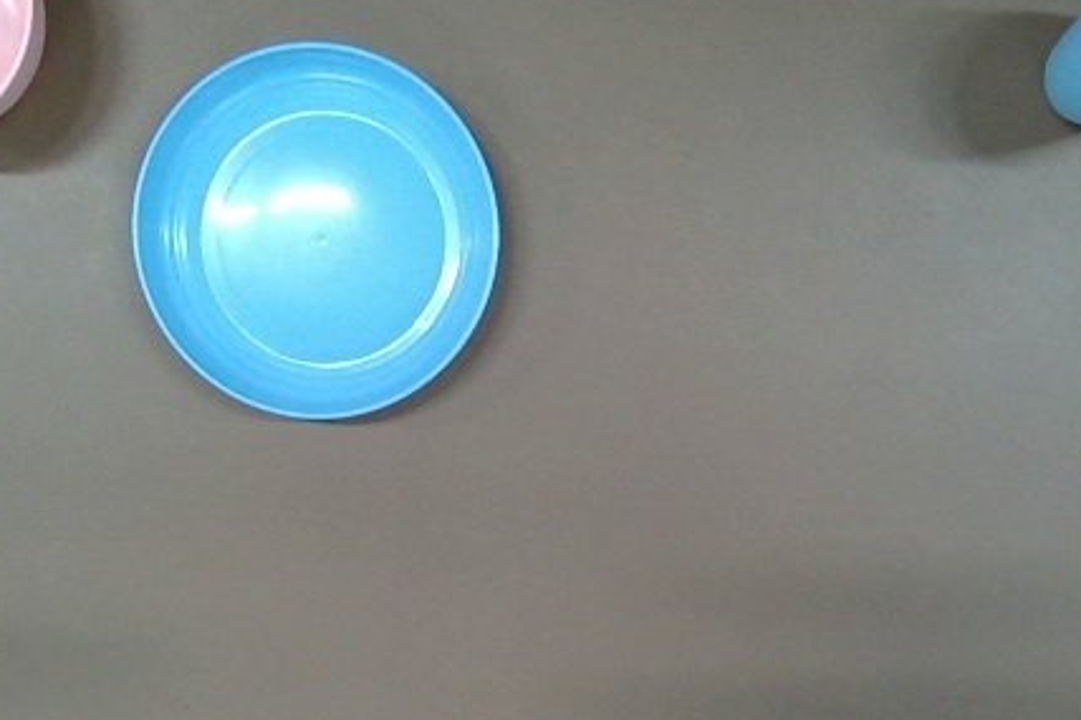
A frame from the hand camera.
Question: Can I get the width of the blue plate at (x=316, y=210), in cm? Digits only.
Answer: 19.9

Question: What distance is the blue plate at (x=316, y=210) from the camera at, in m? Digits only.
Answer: 0.544

